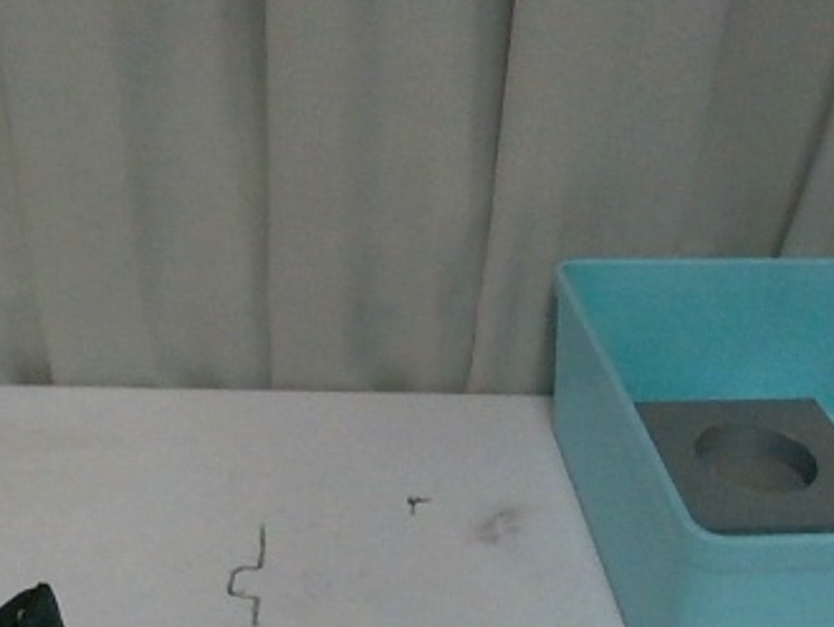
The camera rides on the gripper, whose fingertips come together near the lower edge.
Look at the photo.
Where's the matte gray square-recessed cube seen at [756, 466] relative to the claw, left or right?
right
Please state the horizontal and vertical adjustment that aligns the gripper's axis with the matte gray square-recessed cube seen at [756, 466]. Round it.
The gripper should go 16 centimeters right and 18 centimeters down.
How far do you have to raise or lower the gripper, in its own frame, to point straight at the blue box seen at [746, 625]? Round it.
The TCP, moving up or down in the gripper's frame to center on the blue box seen at [746, 625], needs to go 19 centimeters down.
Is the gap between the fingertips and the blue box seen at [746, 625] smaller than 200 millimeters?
no
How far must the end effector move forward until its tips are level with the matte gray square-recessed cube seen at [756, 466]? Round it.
Looks like 28 centimeters.
